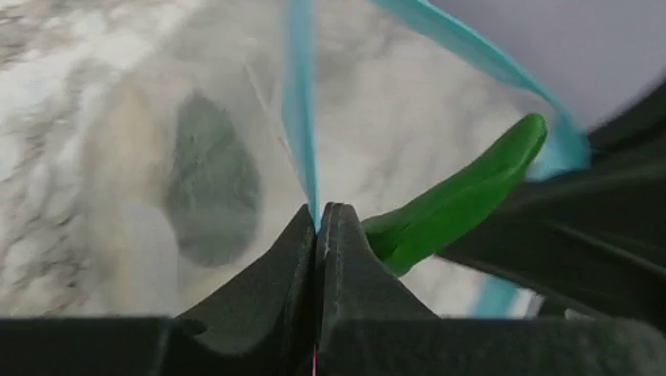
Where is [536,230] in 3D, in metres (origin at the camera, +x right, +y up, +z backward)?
(0.062, -0.013, -0.178)

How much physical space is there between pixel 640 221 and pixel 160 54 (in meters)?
0.375

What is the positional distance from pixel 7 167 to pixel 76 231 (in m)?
0.058

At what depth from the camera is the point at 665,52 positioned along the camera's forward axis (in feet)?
1.943

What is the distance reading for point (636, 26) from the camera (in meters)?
0.591

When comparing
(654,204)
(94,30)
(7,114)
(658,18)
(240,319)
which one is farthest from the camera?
(658,18)

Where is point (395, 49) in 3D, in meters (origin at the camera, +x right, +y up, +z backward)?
(0.065, 0.143, -0.593)

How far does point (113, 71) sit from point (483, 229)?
337 mm

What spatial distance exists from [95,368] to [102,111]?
0.414 metres

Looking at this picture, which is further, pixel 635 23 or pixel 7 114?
pixel 635 23

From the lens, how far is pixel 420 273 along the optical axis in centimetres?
52.3

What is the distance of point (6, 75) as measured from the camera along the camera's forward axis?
0.387 m

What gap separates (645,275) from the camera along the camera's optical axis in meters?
0.178

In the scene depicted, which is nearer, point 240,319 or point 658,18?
point 240,319

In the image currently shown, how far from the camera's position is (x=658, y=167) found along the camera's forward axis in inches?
6.17

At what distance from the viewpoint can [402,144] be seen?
1.837ft

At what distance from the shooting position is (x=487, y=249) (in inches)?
7.22

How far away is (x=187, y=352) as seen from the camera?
0.039m

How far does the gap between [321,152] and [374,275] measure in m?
0.413

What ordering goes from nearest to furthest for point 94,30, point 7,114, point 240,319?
point 240,319 → point 7,114 → point 94,30

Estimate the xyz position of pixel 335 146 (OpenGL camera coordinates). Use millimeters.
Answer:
(2, 37, -515)

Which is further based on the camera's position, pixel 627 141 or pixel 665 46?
pixel 665 46

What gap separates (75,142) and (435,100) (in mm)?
352
